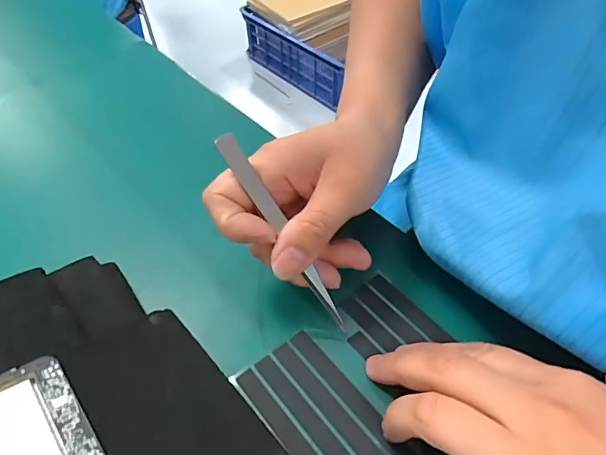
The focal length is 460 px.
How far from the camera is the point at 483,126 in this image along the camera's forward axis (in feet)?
0.817

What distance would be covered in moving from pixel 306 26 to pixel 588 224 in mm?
1492

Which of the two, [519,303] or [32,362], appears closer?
[32,362]

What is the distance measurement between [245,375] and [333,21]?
1.551 metres

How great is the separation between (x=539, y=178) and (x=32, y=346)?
0.806 feet

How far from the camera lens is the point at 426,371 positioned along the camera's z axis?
20.3cm

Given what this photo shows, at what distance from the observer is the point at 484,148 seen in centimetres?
25.1

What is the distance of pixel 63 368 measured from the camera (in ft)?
0.622

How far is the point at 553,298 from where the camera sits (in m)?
0.196

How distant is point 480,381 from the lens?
0.188 metres

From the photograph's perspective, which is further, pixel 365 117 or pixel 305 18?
pixel 305 18

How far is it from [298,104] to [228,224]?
143.3 centimetres

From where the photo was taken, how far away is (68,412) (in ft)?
0.576

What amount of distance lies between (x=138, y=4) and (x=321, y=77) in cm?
59.5

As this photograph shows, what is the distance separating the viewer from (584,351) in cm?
19.0

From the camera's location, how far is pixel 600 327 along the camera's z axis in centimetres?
18.3

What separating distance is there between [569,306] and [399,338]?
0.294ft

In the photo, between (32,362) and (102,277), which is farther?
(102,277)

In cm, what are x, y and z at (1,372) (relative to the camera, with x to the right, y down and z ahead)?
(-12.4, 5.9, 18.1)

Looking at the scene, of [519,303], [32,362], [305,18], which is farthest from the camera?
[305,18]

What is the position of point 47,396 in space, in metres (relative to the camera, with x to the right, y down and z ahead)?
(-0.103, 0.068, 0.179)

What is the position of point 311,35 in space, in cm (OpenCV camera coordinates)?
(2.8, -64.9, 154.9)

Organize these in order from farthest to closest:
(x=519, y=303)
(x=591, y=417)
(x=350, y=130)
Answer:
(x=350, y=130) → (x=519, y=303) → (x=591, y=417)
